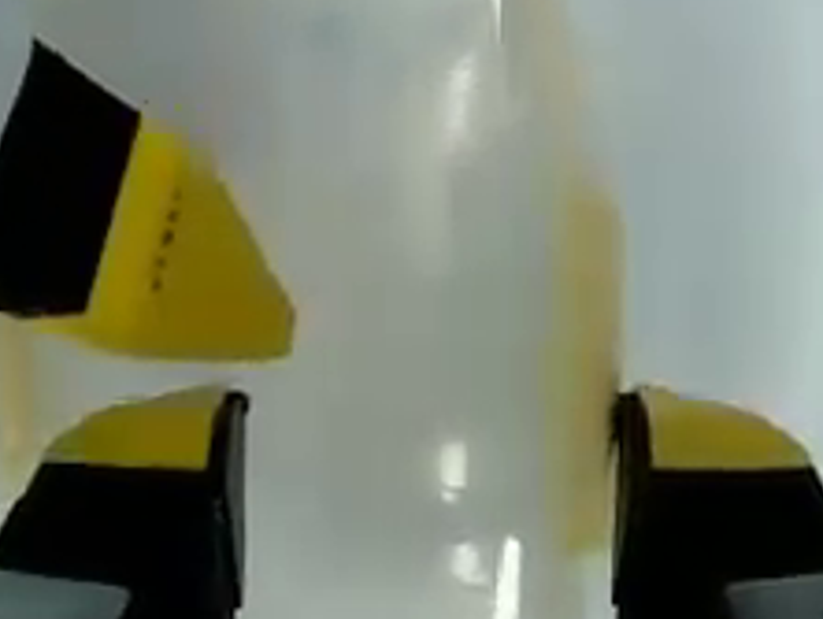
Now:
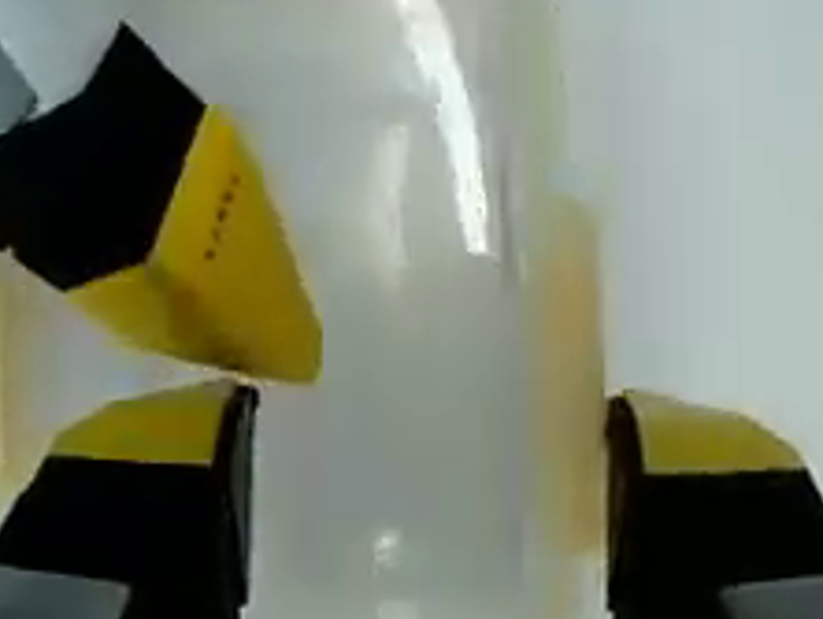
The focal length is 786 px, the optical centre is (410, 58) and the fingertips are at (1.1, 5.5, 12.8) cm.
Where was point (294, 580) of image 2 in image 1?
[314, 541]
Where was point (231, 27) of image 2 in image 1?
out of view
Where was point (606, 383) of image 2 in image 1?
[619, 373]
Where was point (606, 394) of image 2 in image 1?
[618, 387]
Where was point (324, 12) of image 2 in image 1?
out of view
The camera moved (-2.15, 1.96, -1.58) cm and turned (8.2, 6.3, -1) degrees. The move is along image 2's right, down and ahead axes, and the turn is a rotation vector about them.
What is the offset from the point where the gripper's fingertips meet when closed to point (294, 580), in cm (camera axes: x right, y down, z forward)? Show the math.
In image 1: (314, 541)
Lens distortion: significant, but it mostly cancels in the depth
Corrected for the turn = (314, 541) rotated by (-8.2, -6.3, 1) degrees = (198, 723)
Disparity in y = 723 - 580 = 143 px
Pixels from centre = 723 - 58 = 665 px
Depth = (focal length * move down - pixels from centre * move ahead) / disparity = (786 * 1.96 - 665 * (-1.58)) / 143 = (1540.56 - (-1050.7)) / 143 = 2591.26 / 143 = 18.1 cm
Right of the camera: about -3.2 cm
Down from the camera: about 14.5 cm
Offset = (right, down, depth) - fingertips = (-3.2, 14.5, 18.1) - (1.1, 5.5, 12.8) = (-4.3, 9.0, 5.3) cm
Would closing now pinch that exact spot? no
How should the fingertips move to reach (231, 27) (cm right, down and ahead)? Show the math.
In image 1: out of view, so can't triangulate
Depth by eye: about 22.9 cm
Right of the camera = (x - centre x) * depth / focal length = (231 - 410) * 22.9 / 786 = -5.2 cm
Down from the camera = (y - centre y) * depth / focal length = (27 - 58) * 22.9 / 786 = -0.9 cm
Offset = (right, down, depth) - fingertips = (-5.2, -0.9, 22.9) - (1.1, 5.5, 12.8) = (-6.3, -6.4, 10.1) cm
Would closing now pinch that exact spot? no
